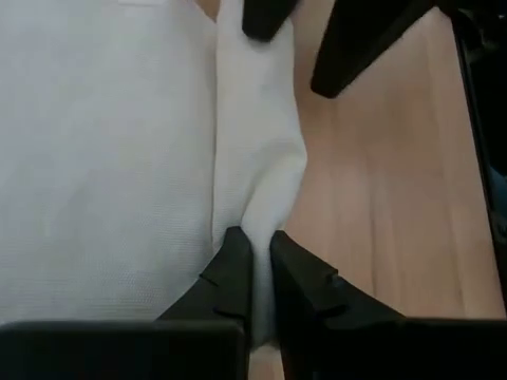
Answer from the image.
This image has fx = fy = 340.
[INFO] shift to point the fingers at the cloth at pixel (91,138): 51 millimetres left / 35 millimetres up
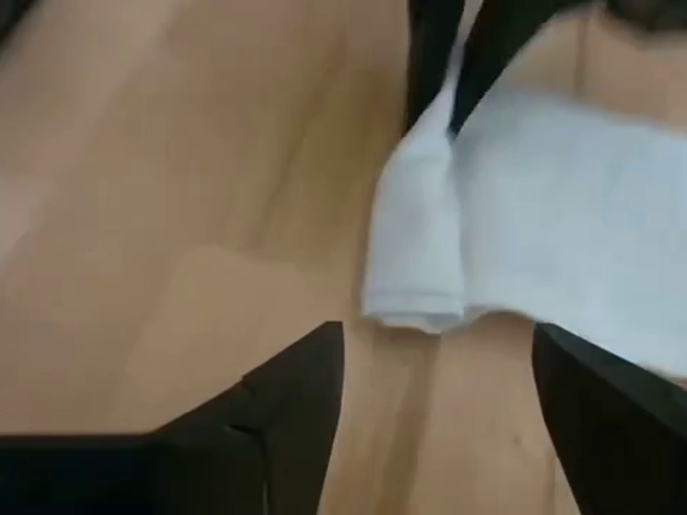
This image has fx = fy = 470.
[INFO] shift to point the fingers at the white soft cloth napkin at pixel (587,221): 68 millimetres right / 3 millimetres up
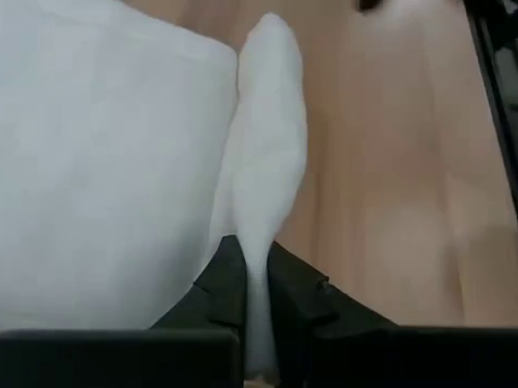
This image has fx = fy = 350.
[INFO] shift to point the fingers at the soft white cloth napkin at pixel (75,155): 52 millimetres left / 31 millimetres up
